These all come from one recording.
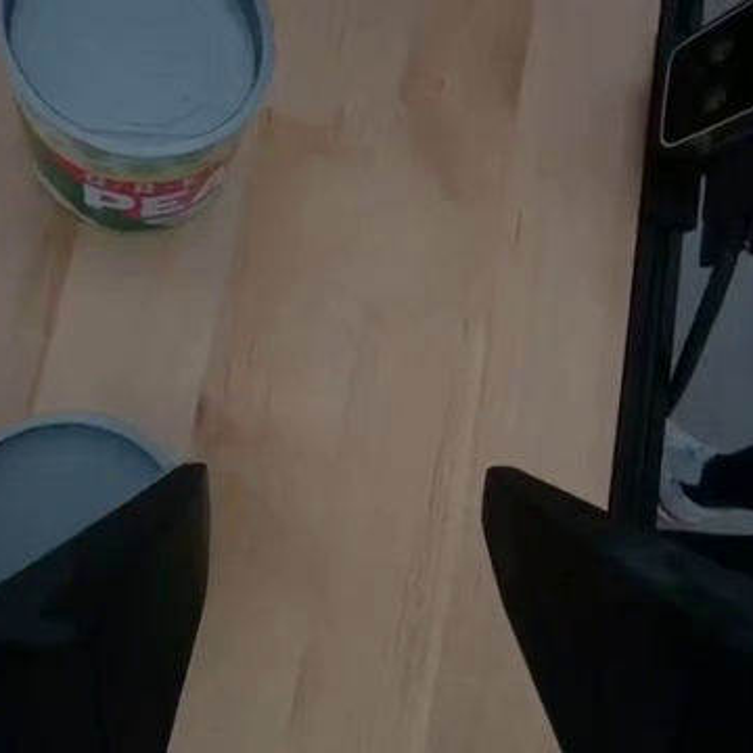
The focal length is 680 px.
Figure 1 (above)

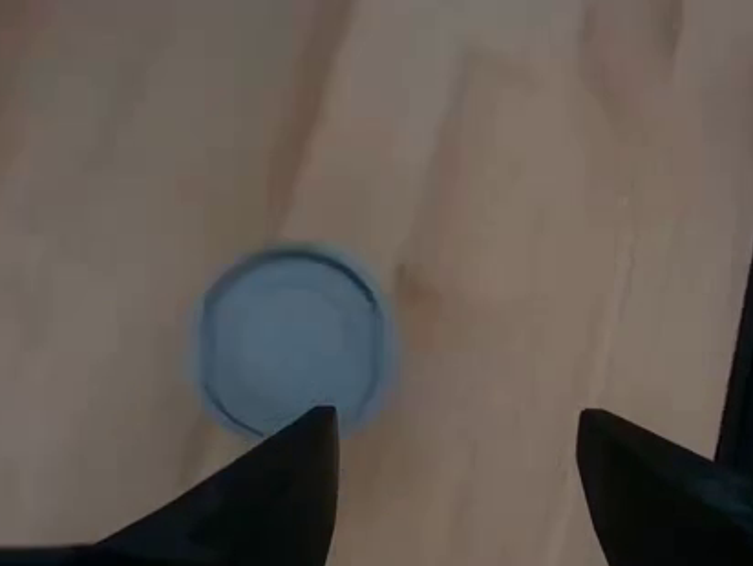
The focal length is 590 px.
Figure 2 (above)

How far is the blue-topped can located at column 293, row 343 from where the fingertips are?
9.5 cm
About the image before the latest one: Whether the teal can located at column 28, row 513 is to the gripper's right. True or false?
False
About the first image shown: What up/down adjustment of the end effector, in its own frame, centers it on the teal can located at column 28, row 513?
Down by 3.1 cm
